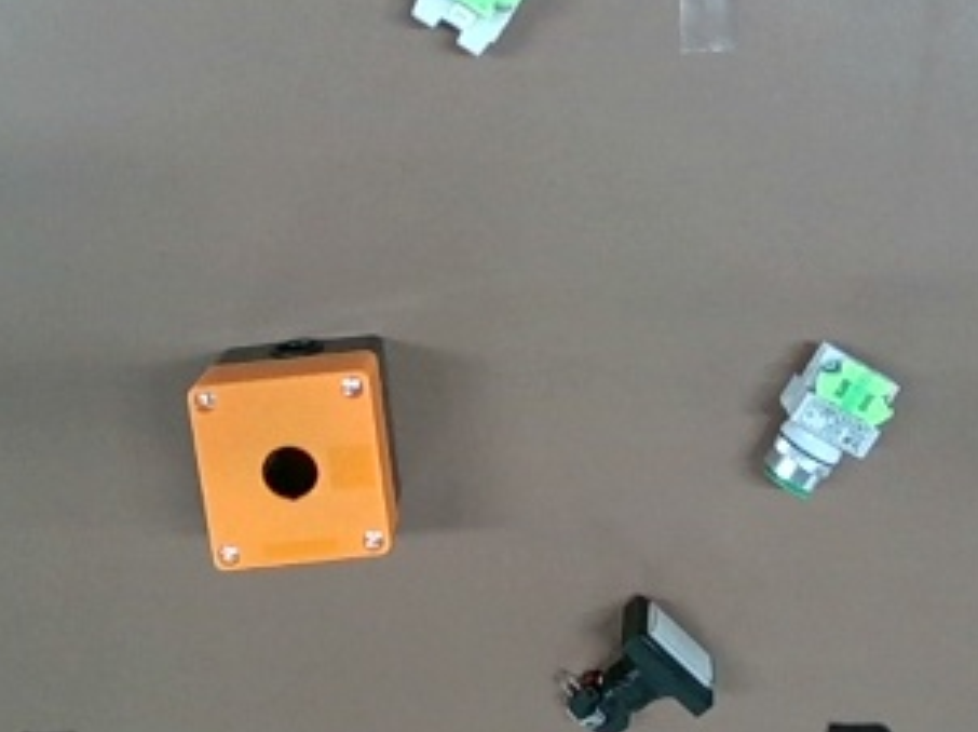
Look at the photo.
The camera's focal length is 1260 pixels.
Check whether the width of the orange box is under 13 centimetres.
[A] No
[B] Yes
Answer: [B]
